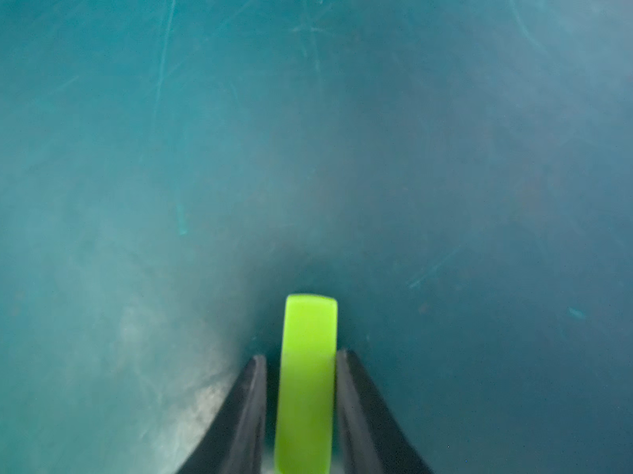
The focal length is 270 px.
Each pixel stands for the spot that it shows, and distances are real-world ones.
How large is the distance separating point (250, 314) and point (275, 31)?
0.372ft

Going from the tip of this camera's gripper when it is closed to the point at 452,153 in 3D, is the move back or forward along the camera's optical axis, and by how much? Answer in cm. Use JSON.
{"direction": "forward", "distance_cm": 1.9}

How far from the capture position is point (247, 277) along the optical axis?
101mm

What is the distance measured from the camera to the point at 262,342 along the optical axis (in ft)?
0.322

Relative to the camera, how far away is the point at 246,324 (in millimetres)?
99

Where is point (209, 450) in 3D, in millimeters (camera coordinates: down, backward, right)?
(43, -57, -23)

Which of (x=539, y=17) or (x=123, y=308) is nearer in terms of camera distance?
(x=123, y=308)

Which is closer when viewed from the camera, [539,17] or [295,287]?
[295,287]

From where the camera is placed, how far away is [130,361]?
9.5cm

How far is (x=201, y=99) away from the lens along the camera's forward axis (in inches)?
4.22

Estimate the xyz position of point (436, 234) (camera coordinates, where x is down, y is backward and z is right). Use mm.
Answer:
(-1, -110, 47)

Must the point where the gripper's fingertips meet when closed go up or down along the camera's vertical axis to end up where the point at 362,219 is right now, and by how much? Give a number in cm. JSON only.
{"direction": "up", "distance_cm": 5.4}

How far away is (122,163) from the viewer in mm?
101

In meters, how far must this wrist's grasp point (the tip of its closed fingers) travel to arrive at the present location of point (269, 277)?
0.035

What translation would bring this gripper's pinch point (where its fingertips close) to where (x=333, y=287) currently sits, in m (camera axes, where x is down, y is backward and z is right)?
(-0.030, -0.007, 0.014)

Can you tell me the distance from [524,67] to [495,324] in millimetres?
103

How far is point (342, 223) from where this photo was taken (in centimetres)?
10.8

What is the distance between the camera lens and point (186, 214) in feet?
0.332

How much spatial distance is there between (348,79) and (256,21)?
0.048 m

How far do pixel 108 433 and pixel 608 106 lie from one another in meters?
0.233

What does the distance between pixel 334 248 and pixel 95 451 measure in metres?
0.110

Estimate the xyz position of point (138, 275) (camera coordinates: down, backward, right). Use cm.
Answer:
(1.4, -9.7, -6.9)

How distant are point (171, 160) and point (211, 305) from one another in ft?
0.187

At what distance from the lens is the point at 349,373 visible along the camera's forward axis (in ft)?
0.275
